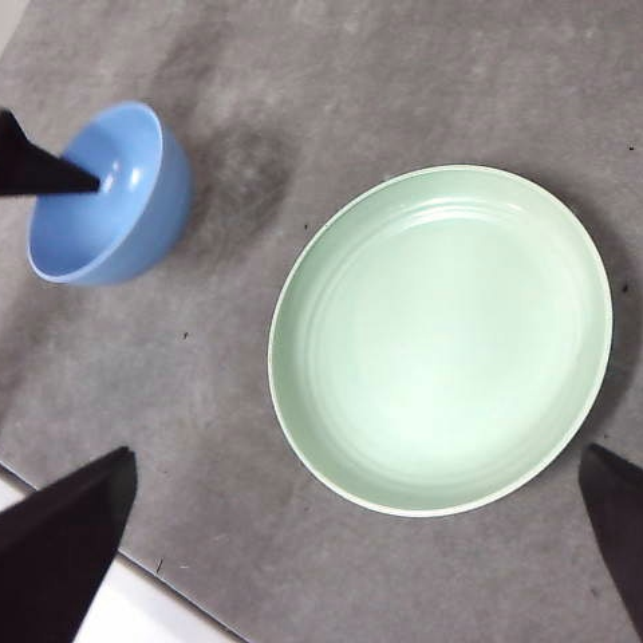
Q: What does the green plate at column 441, row 334 measure across? Roughly is fine.
A: about 8 inches
Q: Measure the straight-line distance from the green plate at column 441, row 334 to the blue bowl at column 89, row 241. Roughly is fine.
A: about 12 inches
